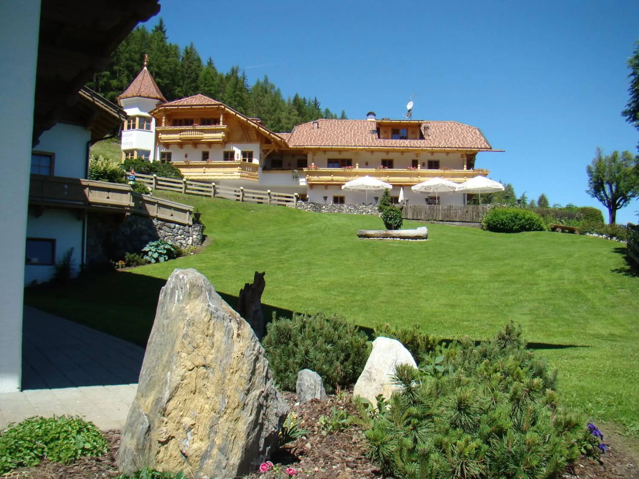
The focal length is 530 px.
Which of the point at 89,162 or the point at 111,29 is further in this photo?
the point at 89,162

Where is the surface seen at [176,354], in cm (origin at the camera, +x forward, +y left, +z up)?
(406, 109, -88)

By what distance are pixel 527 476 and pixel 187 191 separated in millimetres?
35697

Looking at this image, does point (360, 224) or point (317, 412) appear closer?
point (317, 412)

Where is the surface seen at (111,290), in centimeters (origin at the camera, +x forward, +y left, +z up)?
(1827, 713, -175)

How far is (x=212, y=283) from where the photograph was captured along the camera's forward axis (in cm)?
1823

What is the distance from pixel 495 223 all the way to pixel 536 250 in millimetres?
9270

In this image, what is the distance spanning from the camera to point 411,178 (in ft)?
156

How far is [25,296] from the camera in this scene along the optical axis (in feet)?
56.3

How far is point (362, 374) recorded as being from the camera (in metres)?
6.15

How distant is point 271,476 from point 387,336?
12.0 ft

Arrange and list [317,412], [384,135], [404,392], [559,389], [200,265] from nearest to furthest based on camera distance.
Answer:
[404,392] < [317,412] < [559,389] < [200,265] < [384,135]

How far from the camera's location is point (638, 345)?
11398 mm

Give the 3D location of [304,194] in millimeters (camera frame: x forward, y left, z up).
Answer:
(50188, 1431, 4214)

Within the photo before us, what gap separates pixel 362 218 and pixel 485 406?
30.2m

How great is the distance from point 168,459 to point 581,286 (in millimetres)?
16749

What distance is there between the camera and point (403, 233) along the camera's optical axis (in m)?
26.3

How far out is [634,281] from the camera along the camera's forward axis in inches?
698

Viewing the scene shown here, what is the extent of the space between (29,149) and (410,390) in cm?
526

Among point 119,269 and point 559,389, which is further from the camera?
point 119,269

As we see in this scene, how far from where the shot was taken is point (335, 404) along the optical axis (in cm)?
627

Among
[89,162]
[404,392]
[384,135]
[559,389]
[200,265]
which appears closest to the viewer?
[404,392]

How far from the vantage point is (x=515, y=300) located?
16.1 m
